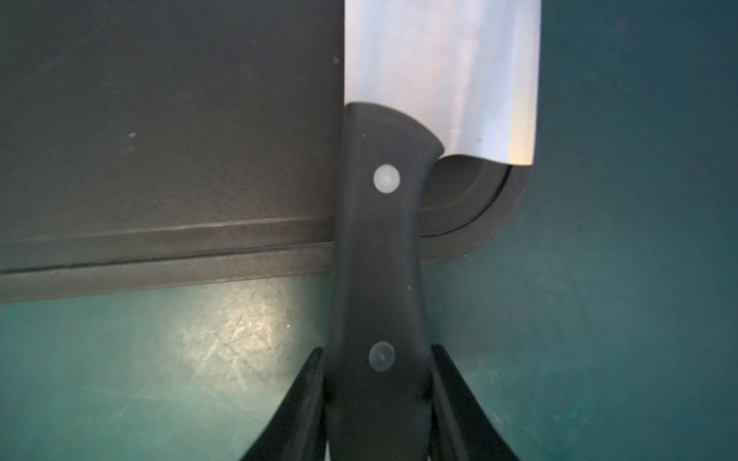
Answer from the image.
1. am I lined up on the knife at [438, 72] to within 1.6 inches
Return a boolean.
false
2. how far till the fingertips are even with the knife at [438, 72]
4.1 centimetres
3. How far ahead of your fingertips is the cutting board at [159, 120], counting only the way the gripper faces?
3.5 centimetres
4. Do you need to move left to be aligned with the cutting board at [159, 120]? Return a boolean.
true
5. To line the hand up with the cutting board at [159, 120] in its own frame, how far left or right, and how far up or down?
7.8 centimetres to the left and 7.8 centimetres up
